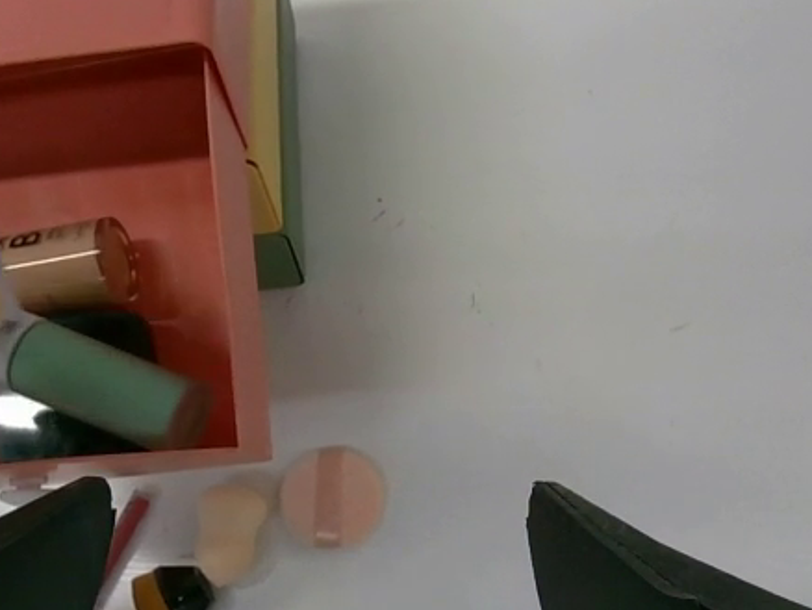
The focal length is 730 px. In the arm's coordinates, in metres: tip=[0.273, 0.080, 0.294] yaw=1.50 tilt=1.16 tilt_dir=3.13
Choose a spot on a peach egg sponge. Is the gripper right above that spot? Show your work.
Peach egg sponge: pixel (232, 527)
Spot straight below the gripper: (406, 573)
Error right in the picture: about -0.095 m
Error up in the picture: about 0.024 m
Picture right, in the arm's axes = (cos(yaw), sin(yaw)) = (cos(1.50), sin(1.50)) = (0.071, 0.997)
Picture up, in the arm's axes = (-sin(yaw), cos(yaw)) = (-0.997, 0.071)
Move = error right * picture right + error up * picture up = -0.095 * (0.071, 0.997) + 0.024 * (-0.997, 0.071) = (-0.031, -0.093) m
Target = tip + move = (0.273, 0.080) + (-0.031, -0.093) = (0.242, -0.013) m
Distance to move = sqrt((-0.031)^2 + (-0.093)^2) = 0.098 m
Lined up (within 0.02 m)? 0.098 >= 0.02, so no
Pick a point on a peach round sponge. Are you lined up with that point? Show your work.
Peach round sponge: pixel (332, 495)
Spot straight below the gripper: (406, 573)
Error right in the picture: about -0.041 m
Error up in the picture: about 0.043 m
Picture right, in the arm's axes = (cos(yaw), sin(yaw)) = (cos(1.50), sin(1.50)) = (0.071, 0.997)
Picture up, in the arm's axes = (-sin(yaw), cos(yaw)) = (-0.997, 0.071)
Move = error right * picture right + error up * picture up = -0.041 * (0.071, 0.997) + 0.043 * (-0.997, 0.071) = (-0.046, -0.038) m
Target = tip + move = (0.273, 0.080) + (-0.046, -0.038) = (0.227, 0.042) m
Distance to move = sqrt((-0.046)^2 + (-0.038)^2) = 0.060 m
Lined up (within 0.02 m)? 0.060 >= 0.02, so no
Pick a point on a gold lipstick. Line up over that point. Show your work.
Gold lipstick: pixel (65, 258)
Spot straight below the gripper: (406, 573)
Error right in the picture: about -0.120 m
Error up in the picture: about 0.113 m
Picture right, in the arm's axes = (cos(yaw), sin(yaw)) = (cos(1.50), sin(1.50)) = (0.071, 0.997)
Picture up, in the arm's axes = (-sin(yaw), cos(yaw)) = (-0.997, 0.071)
Move = error right * picture right + error up * picture up = -0.120 * (0.071, 0.997) + 0.113 * (-0.997, 0.071) = (-0.121, -0.112) m
Target = tip + move = (0.273, 0.080) + (-0.121, -0.112) = (0.152, -0.032) m
Distance to move = sqrt((-0.121)^2 + (-0.112)^2) = 0.165 m
Lined up already (within 0.02 m)? 0.165 >= 0.02, so no
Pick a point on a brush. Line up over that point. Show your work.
Brush: pixel (175, 603)
Spot straight below the gripper: (406, 573)
Error right in the picture: about -0.127 m
Error up in the picture: about -0.017 m
Picture right, in the arm's axes = (cos(yaw), sin(yaw)) = (cos(1.50), sin(1.50)) = (0.071, 0.997)
Picture up, in the arm's axes = (-sin(yaw), cos(yaw)) = (-0.997, 0.071)
Move = error right * picture right + error up * picture up = -0.127 * (0.071, 0.997) + (-0.017) * (-0.997, 0.071) = (0.008, -0.128) m
Target = tip + move = (0.273, 0.080) + (0.008, -0.128) = (0.281, -0.048) m
Distance to move = sqrt(0.008^2 + (-0.128)^2) = 0.128 m
Lined up already (within 0.02 m)? 0.128 >= 0.02, so no
